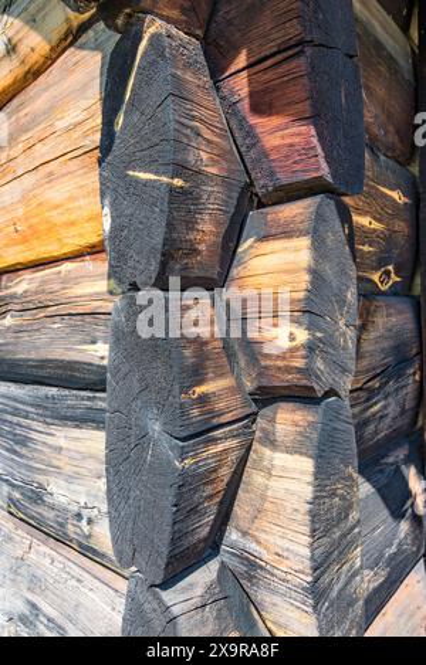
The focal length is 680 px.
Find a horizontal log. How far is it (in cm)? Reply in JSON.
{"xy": [169, 445], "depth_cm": 71.6}
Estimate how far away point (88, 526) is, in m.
0.899
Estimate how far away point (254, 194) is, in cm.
79.1
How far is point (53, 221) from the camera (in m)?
0.952
